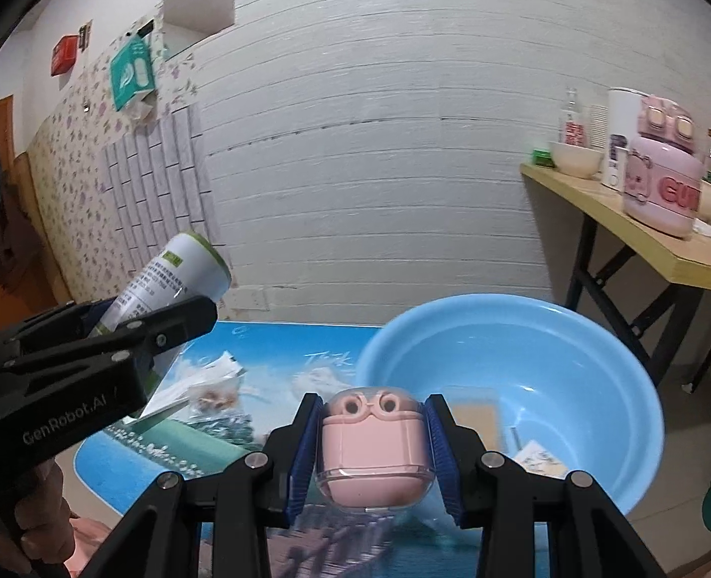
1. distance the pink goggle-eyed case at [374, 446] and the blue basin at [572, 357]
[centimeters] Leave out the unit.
26.9
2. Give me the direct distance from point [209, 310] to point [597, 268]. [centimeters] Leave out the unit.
85.5
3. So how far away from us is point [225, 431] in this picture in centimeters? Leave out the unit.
29.1
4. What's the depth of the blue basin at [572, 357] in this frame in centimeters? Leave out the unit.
24.9
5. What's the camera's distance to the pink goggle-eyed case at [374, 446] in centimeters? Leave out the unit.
8.8
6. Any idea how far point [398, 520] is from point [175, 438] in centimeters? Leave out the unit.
26.2
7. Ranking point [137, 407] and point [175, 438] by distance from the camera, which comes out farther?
point [175, 438]
